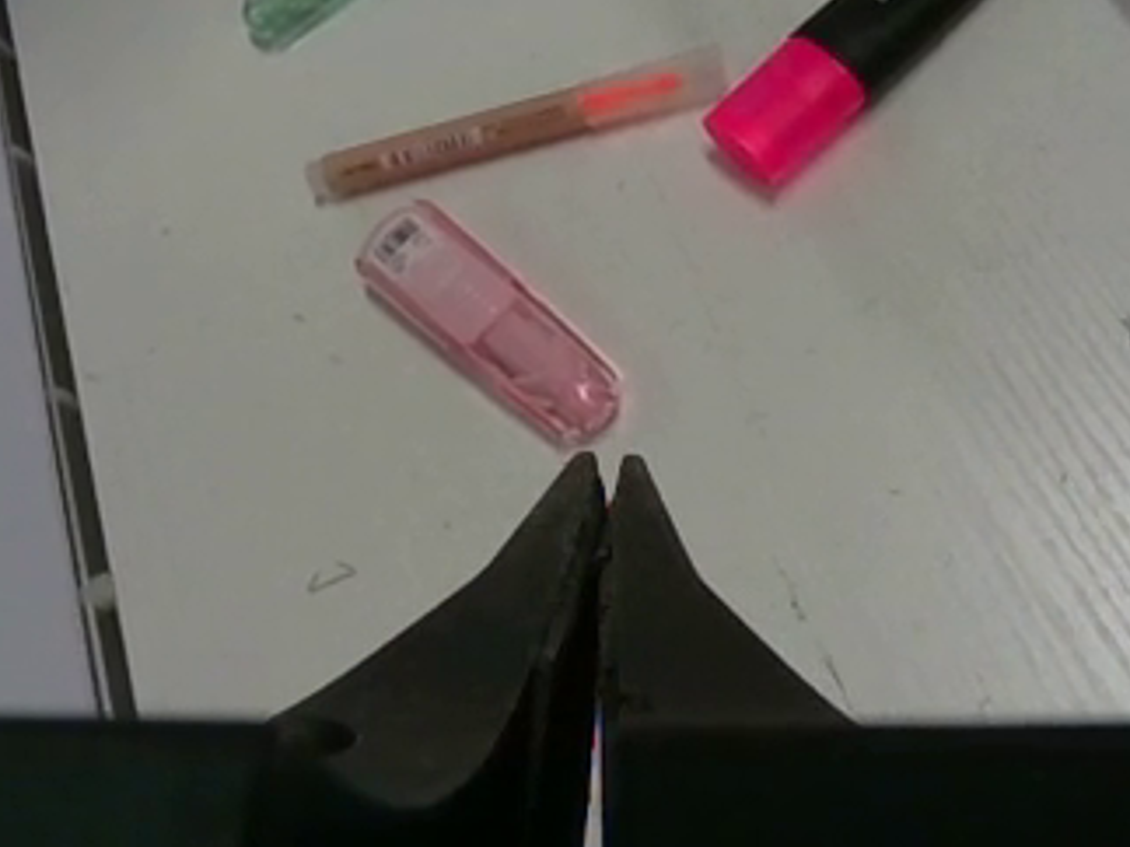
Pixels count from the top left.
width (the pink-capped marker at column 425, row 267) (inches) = 1.0
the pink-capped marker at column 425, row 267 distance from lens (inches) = 13.6
